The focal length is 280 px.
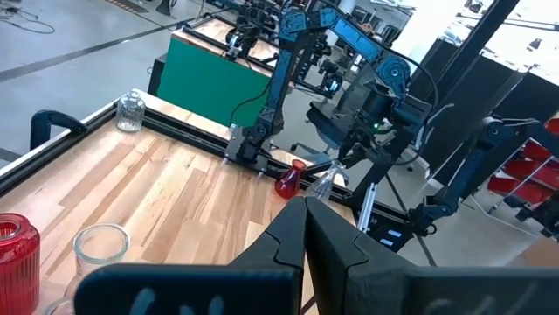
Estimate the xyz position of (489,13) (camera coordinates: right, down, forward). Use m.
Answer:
(0.444, -0.312, 0.596)

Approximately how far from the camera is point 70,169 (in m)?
0.550

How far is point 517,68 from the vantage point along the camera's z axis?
10.928 feet

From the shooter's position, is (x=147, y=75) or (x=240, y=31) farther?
(x=147, y=75)

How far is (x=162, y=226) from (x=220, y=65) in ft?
4.325

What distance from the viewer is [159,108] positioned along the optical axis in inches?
33.85

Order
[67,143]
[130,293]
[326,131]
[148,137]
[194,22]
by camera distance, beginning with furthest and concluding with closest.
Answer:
1. [326,131]
2. [194,22]
3. [148,137]
4. [67,143]
5. [130,293]

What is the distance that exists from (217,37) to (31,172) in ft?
5.278

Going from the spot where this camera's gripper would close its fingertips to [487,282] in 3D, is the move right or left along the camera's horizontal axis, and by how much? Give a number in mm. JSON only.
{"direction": "right", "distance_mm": 16}

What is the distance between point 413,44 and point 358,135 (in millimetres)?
4872

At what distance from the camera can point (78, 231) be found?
46.0cm

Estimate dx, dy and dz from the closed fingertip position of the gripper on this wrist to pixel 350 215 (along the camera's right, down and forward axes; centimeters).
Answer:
(19.8, 14.8, 74.0)

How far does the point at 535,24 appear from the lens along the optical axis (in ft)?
11.618

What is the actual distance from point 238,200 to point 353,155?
30.5cm

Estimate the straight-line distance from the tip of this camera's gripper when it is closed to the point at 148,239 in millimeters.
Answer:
480

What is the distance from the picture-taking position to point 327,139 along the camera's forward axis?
8.154 feet

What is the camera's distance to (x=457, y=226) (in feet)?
10.659

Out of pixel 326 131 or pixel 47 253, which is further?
pixel 326 131

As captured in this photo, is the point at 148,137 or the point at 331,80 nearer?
the point at 148,137

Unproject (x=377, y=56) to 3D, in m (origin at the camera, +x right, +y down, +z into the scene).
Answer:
(0.203, -0.218, 0.594)

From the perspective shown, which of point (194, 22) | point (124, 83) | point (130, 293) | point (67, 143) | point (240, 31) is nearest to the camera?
point (130, 293)

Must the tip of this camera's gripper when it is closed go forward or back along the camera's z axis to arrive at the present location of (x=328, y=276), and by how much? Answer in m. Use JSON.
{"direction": "back", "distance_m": 0.038}

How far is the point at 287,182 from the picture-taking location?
0.765m

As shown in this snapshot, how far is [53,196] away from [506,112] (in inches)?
169.10

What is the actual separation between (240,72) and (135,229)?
52.55 inches

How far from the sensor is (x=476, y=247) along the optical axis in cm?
302.9

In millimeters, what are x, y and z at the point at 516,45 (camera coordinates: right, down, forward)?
(3022, -1475, 3593)
